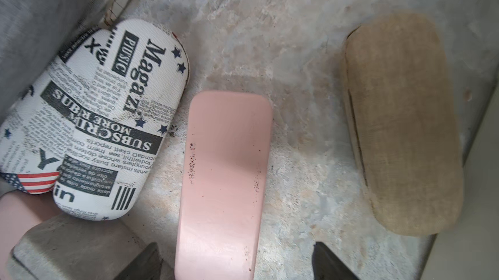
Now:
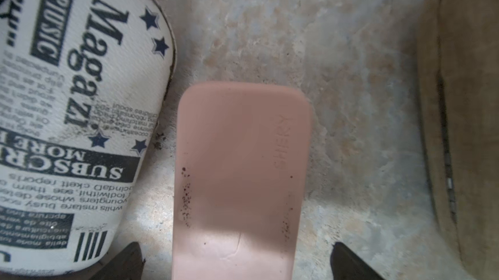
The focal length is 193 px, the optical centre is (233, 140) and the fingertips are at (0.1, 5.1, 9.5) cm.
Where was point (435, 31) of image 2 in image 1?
[345, 65]
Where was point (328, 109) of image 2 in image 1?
[288, 112]
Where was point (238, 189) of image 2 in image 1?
[226, 155]
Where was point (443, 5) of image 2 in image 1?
[347, 51]
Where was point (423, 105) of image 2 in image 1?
[346, 110]
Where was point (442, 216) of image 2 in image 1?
[363, 185]
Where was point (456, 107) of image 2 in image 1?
[357, 110]
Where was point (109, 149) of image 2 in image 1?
[145, 129]
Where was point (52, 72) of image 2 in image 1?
[121, 80]
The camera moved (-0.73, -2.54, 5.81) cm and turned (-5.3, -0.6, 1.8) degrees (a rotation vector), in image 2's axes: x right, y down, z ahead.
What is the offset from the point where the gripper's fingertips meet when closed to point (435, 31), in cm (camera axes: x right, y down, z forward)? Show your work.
In image 1: (345, 65)
Lens distortion: small
With the camera's turn undone = (345, 65) rotated by (5.3, 0.6, -1.8) degrees = (350, 39)
Disparity in x = 350 - 435 = -85 px
Pixels from centre = 350 - 233 = 117 px
Depth = (focal length * move right - pixels from centre * move ahead) / disparity = (193 * (-0.73) - 117 * 5.81) / (-85) = (-140.89 - 679.77) / (-85) = -820.66 / (-85) = 9.7 cm
Right of the camera ≈ 10.1 cm
Down from the camera ≈ -5.1 cm
Offset = (right, down, depth) - fingertips = (10.1, -5.1, 9.7) - (0.1, 5.1, 9.5) = (10.0, -10.2, 0.2) cm
Between the fingers? no
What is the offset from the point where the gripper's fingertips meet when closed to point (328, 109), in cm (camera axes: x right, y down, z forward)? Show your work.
In image 1: (288, 112)
Lens distortion: small
With the camera's turn undone = (288, 112) rotated by (5.3, 0.6, -1.8) degrees = (290, 92)
Disparity in x = 290 - 328 = -38 px
Pixels from centre = 290 - 233 = 57 px
Depth = (focal length * move right - pixels from centre * move ahead) / disparity = (193 * (-0.73) - 57 * 5.81) / (-38) = (-140.89 - 331.17) / (-38) = -472.06 / (-38) = 12.4 cm
Right of the camera ≈ 6.1 cm
Down from the camera ≈ -1.8 cm
Offset = (right, down, depth) - fingertips = (6.1, -1.8, 12.4) - (0.1, 5.1, 9.5) = (6.0, -6.9, 2.9) cm
Between the fingers? no
